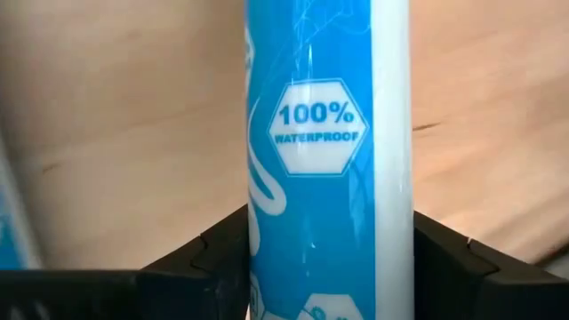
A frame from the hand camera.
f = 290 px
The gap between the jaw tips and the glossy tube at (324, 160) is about 5 centimeters.
